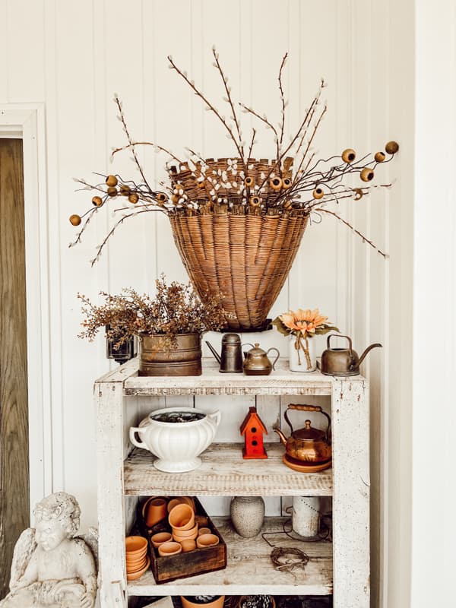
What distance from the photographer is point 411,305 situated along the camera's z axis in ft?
3.87

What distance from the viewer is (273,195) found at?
4.57 ft

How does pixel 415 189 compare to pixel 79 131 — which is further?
pixel 79 131

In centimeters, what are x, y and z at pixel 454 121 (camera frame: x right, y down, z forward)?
(52, -42, 115)

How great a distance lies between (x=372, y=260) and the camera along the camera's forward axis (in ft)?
4.92

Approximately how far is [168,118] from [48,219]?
551 mm

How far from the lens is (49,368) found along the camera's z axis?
1.79 metres

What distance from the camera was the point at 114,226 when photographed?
65.7 inches

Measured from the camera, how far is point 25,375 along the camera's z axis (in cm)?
190

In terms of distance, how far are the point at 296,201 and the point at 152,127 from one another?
0.57 metres

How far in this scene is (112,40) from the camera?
177 cm

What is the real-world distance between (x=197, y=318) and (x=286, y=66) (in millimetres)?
971

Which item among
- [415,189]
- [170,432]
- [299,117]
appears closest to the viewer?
[415,189]

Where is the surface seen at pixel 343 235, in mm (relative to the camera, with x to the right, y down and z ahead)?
(402, -238, 1751)

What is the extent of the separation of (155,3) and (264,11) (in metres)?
0.38

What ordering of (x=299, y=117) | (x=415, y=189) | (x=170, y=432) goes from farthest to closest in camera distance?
1. (x=299, y=117)
2. (x=170, y=432)
3. (x=415, y=189)

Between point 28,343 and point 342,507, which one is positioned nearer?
point 342,507

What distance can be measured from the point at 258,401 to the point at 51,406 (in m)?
0.73

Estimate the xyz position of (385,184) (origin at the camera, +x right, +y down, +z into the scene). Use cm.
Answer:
(43, -33, 138)

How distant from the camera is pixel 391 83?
4.37 ft

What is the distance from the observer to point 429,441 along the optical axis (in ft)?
3.85

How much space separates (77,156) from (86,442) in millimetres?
1012

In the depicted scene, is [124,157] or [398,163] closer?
[398,163]
